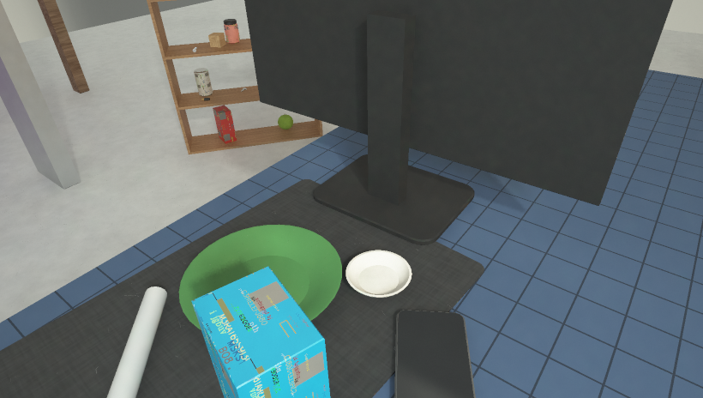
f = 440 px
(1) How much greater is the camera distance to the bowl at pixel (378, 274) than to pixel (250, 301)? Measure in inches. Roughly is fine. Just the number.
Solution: 9
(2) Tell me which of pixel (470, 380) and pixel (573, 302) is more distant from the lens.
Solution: pixel (573, 302)
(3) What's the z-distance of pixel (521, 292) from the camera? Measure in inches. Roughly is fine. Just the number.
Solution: 21
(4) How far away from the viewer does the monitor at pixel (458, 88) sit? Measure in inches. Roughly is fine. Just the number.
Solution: 22
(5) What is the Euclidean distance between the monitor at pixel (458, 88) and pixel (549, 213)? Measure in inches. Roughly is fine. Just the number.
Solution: 10
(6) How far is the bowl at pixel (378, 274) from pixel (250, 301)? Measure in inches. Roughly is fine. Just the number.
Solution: 10
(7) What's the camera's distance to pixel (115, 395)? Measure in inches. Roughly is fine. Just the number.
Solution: 16
